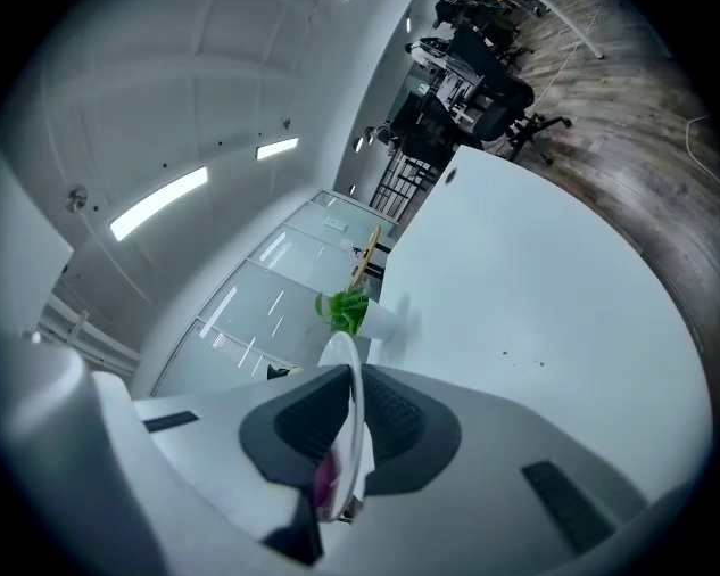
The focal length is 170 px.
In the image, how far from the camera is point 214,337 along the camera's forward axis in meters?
1.74

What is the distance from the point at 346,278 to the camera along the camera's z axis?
9.443 ft

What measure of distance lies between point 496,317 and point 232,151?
3775 mm

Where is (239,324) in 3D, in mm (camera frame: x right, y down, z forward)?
(-1566, 489, 1943)

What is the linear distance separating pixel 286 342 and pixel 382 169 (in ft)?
14.51

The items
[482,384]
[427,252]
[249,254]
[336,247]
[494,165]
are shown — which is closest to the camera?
[482,384]

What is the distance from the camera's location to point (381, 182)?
12.796ft

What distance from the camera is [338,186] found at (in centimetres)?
431.4

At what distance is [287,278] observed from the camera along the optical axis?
251.7cm

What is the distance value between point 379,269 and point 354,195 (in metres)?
3.03

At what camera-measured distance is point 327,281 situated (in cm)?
271.7

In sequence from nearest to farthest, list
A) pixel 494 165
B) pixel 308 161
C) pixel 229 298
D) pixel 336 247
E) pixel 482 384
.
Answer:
pixel 482 384, pixel 494 165, pixel 229 298, pixel 336 247, pixel 308 161

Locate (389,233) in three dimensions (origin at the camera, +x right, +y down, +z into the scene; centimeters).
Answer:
(69.7, -126.9, 389.9)

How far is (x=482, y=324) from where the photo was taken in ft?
0.66

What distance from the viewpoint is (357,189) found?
440.7cm

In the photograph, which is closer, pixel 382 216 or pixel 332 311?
pixel 332 311

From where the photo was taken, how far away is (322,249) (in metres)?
3.04

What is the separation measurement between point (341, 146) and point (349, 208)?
1546 mm

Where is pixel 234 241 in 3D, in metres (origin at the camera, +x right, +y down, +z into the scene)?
(-2.121, -0.775, 2.474)

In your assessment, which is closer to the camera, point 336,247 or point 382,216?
point 336,247

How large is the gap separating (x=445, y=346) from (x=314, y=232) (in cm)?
332.8

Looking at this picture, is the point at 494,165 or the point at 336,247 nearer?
the point at 494,165

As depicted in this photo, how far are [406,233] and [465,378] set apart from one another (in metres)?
0.64
